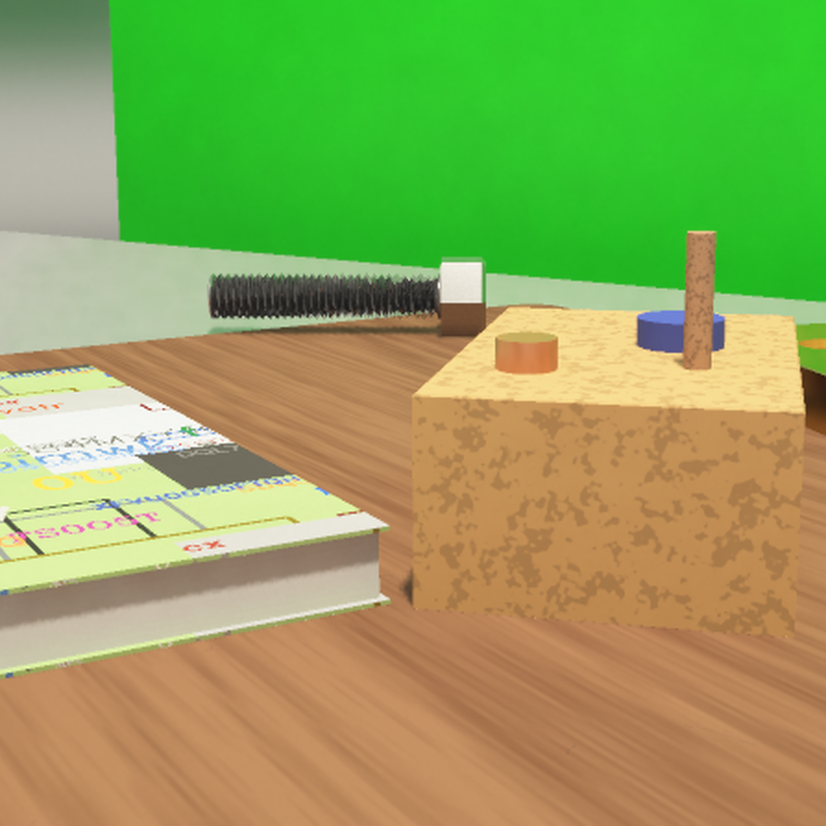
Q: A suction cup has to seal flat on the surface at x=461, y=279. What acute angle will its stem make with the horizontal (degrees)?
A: 30
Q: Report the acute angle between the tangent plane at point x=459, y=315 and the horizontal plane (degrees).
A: 60
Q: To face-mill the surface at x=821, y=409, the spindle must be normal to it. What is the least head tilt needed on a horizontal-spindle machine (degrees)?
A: 0
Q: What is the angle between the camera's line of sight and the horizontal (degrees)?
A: 13
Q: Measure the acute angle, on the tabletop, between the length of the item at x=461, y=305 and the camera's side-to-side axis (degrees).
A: 2
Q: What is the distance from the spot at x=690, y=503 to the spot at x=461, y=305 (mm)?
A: 333
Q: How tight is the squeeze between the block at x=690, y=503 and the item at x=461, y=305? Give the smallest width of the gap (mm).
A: 204
